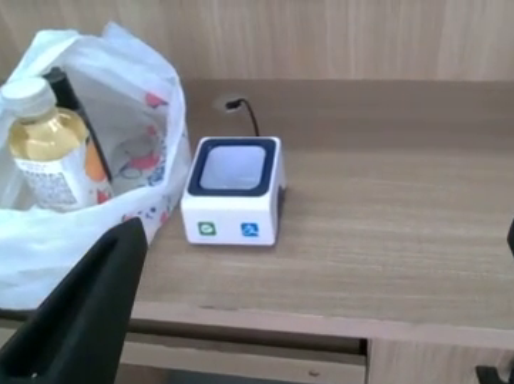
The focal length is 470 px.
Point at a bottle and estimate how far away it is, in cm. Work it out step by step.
Location: (51, 144)
Edge pixels: (14, 160), (87, 129)
Size in pixels = √((87 - 14)² + (160 - 129)²) = 79 px
Physical size ≈ 7.0 cm
Distance = focal length × physical size / size in pixels = 470 × 7.0 / 79 = 41.6 cm
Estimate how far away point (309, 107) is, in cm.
69.3
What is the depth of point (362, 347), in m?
0.523
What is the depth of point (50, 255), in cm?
41.6
